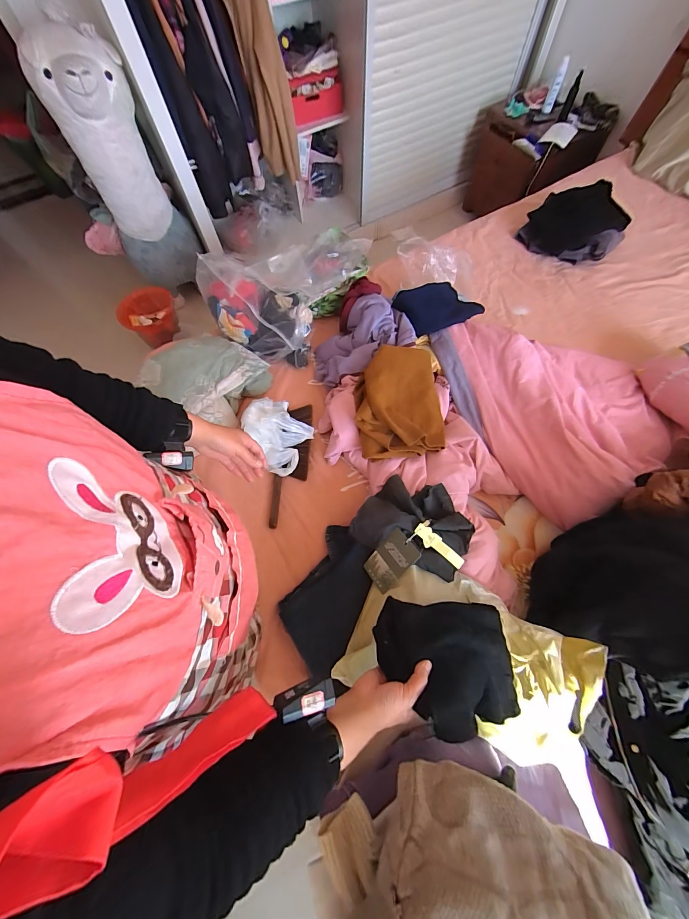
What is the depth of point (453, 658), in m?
0.49
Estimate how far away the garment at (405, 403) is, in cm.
84.0
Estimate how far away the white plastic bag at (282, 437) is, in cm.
88.6
